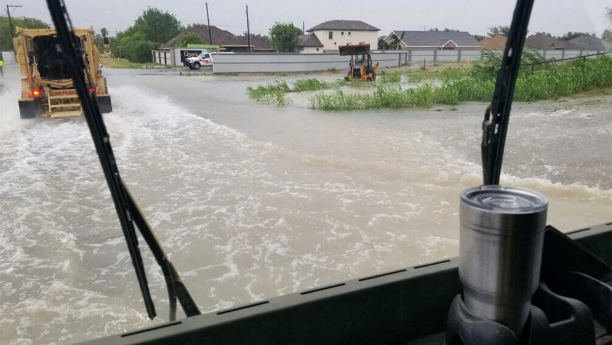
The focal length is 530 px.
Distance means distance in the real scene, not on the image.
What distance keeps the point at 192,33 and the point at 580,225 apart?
163 feet

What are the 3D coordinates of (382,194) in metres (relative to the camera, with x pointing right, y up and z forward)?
(0.99, -0.28, 6.86)

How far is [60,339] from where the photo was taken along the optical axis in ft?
11.9

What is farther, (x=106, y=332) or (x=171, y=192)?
(x=171, y=192)

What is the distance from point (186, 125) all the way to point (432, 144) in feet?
20.2

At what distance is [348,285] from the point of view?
1684 millimetres

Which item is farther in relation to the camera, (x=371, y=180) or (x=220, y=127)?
(x=220, y=127)

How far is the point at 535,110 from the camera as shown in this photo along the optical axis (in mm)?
12812

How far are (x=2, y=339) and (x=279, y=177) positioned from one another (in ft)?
15.1

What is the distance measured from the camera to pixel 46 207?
6.59m

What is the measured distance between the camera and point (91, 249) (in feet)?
17.1

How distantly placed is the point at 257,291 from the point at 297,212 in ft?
6.56

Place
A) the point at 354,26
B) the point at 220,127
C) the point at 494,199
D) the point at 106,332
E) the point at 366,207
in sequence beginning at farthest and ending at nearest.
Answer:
the point at 354,26
the point at 220,127
the point at 366,207
the point at 106,332
the point at 494,199

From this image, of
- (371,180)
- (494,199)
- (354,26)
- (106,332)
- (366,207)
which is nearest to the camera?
(494,199)

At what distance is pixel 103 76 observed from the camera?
14648 mm

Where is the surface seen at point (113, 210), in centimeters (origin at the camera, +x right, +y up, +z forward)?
(-232, -46, 637)

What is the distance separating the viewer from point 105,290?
434 centimetres

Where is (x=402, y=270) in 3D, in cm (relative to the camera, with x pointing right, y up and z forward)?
(32, -33, 177)

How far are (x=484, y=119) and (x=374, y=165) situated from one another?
648 centimetres

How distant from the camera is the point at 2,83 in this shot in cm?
1645

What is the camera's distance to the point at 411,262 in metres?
4.76

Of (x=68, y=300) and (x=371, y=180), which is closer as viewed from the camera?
(x=68, y=300)

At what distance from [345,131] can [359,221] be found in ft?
19.2
